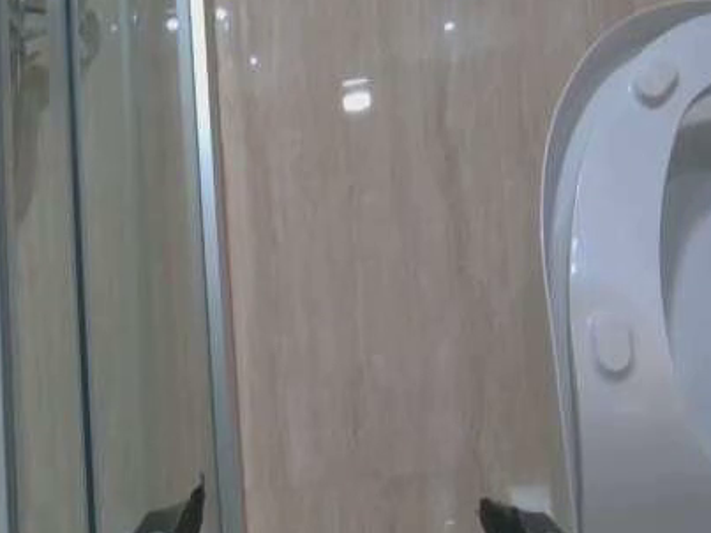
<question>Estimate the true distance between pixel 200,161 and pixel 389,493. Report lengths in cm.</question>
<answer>That's roughly 46.3 cm.</answer>
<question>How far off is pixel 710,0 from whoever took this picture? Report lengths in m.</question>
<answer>About 0.661 m.</answer>
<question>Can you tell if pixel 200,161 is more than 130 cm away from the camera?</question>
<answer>No.</answer>
